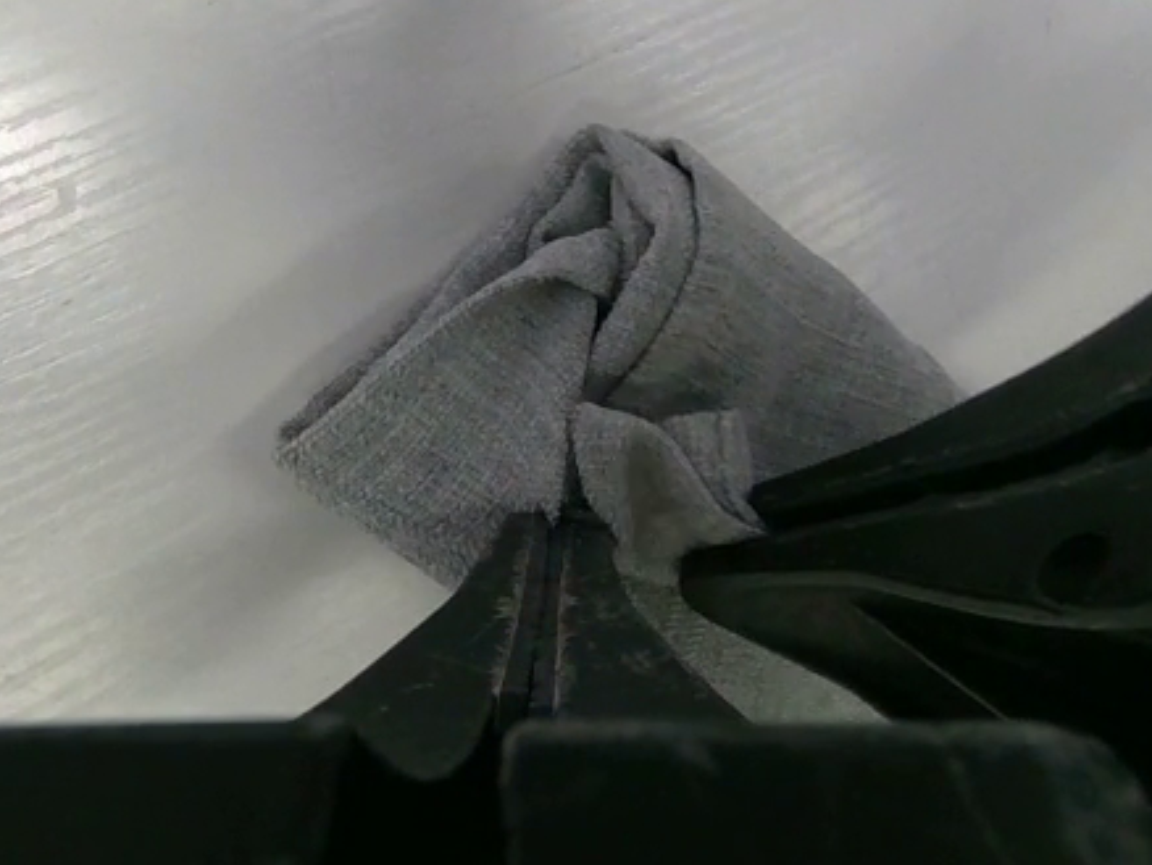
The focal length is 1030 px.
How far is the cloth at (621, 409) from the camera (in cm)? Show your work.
Actual span ≈ 7.9 cm
Endpoints: (447, 582), (793, 240)
Span in pixels = √((793 - 447)² + (582 - 240)²) = 486 px
Depth = focal length · actual span / span in pixels = 1030 · 7.9 / 486 = 16.7 cm
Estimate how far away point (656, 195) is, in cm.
16.1
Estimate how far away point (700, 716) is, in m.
0.077
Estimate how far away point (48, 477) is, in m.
0.157
